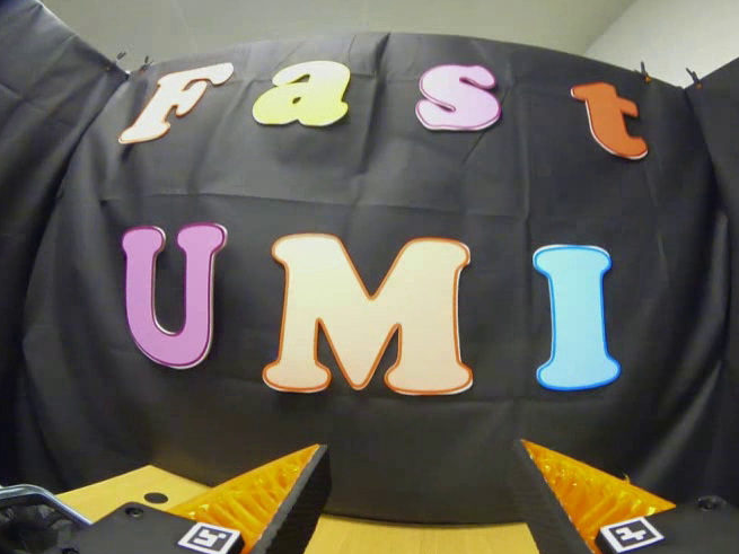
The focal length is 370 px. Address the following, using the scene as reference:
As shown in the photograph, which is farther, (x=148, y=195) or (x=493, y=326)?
(x=148, y=195)

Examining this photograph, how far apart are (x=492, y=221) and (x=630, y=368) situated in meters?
0.432

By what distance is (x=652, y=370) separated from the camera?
53.5cm

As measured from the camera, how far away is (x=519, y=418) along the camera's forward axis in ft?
1.826

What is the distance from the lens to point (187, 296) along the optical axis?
0.605m

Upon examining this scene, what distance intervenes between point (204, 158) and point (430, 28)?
1803 millimetres

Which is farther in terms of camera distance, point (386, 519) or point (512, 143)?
point (512, 143)

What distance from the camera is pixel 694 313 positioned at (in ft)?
1.783

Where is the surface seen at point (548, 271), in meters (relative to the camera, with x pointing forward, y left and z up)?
(0.603, -0.328, 0.014)

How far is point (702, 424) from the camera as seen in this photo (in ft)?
1.651

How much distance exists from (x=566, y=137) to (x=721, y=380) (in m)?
0.769

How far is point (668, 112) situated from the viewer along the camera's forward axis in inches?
25.15

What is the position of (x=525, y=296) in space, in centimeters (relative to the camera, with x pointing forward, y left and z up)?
(60.0, -27.8, -3.8)

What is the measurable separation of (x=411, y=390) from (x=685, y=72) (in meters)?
1.505

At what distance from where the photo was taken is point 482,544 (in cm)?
46.2

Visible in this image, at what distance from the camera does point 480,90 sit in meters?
0.703
